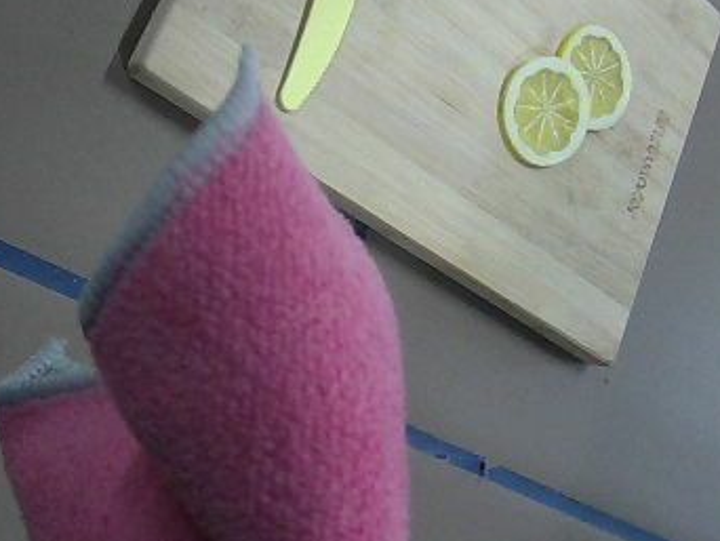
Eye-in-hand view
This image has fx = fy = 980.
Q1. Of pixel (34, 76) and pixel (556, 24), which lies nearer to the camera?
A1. Pixel (34, 76)

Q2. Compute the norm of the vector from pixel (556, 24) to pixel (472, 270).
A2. About 147 mm

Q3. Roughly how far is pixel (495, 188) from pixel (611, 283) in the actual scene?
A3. About 104 mm

